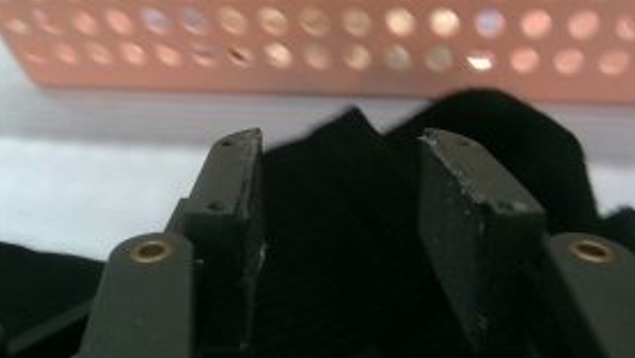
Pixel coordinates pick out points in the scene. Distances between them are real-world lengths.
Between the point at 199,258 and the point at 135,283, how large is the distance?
1.1 centimetres

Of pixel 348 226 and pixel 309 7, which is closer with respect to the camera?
pixel 348 226

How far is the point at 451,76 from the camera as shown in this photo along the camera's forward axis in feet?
0.610

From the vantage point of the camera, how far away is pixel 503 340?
0.252 ft

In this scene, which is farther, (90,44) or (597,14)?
(90,44)

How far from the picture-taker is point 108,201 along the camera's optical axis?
0.577 ft

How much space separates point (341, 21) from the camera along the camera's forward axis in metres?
0.171

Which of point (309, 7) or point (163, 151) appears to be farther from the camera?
point (163, 151)

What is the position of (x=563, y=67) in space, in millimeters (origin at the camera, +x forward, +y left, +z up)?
(176, -87, 40)

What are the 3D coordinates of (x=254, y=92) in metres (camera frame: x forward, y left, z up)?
(0.205, 0.026, 0.036)

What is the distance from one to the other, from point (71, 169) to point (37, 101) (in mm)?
52

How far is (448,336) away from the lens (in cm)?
10.1

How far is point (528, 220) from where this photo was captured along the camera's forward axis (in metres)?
0.071

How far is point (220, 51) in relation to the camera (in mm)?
188

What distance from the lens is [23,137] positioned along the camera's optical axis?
0.657 ft

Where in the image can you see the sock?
(334, 204)

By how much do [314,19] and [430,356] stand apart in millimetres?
118
